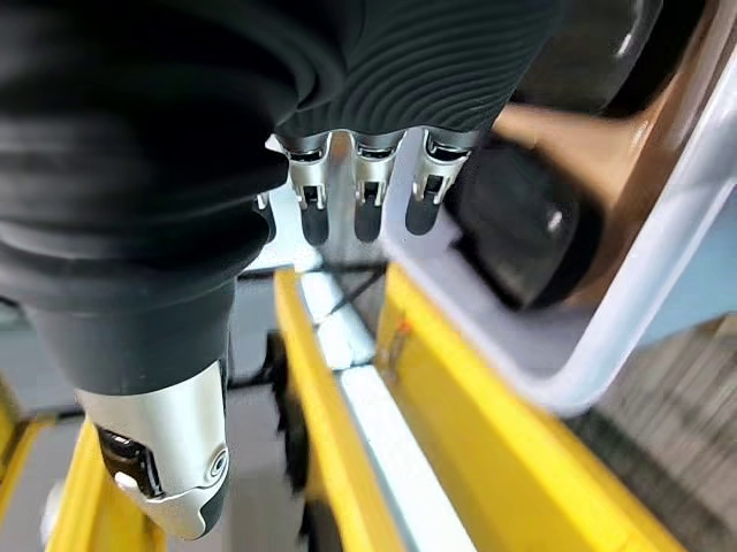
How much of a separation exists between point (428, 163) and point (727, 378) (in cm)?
64.4

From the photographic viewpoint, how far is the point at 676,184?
0.21 metres

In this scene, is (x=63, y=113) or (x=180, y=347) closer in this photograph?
(x=63, y=113)

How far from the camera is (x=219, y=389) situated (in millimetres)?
81

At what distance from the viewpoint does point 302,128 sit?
0.297 feet

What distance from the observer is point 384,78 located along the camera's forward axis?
7.5 centimetres

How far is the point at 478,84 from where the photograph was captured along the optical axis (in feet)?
0.27

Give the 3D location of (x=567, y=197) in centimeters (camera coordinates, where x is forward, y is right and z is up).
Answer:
(33.6, 19.9, 8.9)

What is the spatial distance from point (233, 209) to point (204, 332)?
0.078 feet

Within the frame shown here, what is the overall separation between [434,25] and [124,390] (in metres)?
0.09

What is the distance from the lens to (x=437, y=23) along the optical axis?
0.07 metres

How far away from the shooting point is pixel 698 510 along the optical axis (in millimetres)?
557

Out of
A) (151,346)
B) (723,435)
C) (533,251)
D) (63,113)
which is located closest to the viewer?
(63,113)

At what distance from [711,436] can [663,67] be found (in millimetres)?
559

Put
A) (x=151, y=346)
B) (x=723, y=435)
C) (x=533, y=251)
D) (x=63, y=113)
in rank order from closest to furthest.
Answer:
(x=63, y=113), (x=151, y=346), (x=533, y=251), (x=723, y=435)

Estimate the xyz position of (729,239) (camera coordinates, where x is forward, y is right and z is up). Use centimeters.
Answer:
(27.4, 28.9, 4.1)

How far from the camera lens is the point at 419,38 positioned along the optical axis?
0.07 m

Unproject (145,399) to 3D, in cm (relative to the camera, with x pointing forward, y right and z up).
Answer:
(6.9, -3.9, -2.0)

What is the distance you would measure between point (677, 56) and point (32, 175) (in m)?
0.37

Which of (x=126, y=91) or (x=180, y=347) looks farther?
(x=180, y=347)

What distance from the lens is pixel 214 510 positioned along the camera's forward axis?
0.09 meters

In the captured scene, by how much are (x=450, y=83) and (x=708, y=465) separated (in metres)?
0.76
